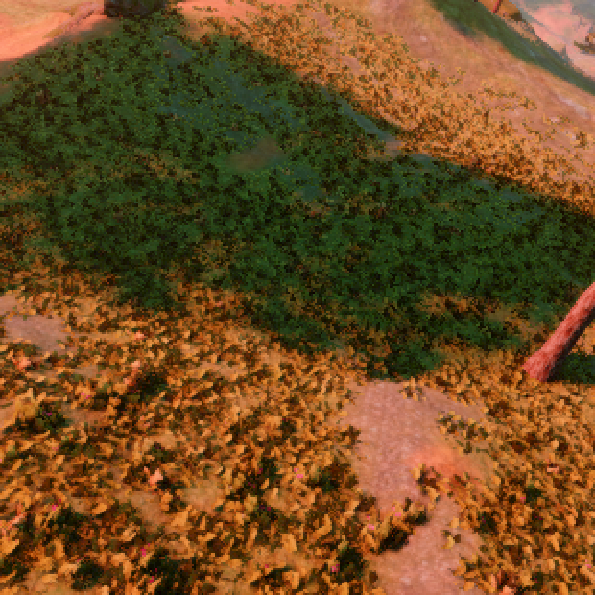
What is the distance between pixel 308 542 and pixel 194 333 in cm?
728

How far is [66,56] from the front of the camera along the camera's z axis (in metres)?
28.9

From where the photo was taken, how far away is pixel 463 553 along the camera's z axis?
11.5 meters

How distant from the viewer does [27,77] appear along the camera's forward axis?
93.0ft

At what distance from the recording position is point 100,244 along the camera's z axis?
20972 mm

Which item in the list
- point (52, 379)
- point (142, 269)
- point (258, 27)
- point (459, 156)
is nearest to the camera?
point (52, 379)

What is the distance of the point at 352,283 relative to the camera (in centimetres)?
2010

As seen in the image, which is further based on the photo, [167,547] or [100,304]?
[100,304]

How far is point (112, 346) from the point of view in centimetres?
1664

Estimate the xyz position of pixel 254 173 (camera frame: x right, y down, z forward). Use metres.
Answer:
(-1.69, -5.11, 24.57)

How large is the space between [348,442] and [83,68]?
2229 centimetres

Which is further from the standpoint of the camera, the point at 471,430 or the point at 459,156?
the point at 459,156

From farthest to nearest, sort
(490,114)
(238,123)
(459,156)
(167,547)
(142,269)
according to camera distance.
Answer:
(490,114), (459,156), (238,123), (142,269), (167,547)

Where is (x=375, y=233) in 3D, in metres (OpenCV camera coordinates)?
(2.86, -2.43, 22.05)

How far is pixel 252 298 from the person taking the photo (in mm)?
19363

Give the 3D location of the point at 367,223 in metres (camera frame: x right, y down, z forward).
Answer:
(2.64, -2.83, 22.47)

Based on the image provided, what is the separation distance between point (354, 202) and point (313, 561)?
14.5 meters

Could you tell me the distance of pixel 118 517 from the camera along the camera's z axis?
36.9ft

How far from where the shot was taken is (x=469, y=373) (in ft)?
57.3

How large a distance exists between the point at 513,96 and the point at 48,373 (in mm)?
31218

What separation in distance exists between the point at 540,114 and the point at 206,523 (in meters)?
32.1

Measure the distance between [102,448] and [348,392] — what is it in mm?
5928

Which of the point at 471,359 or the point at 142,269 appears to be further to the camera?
the point at 142,269
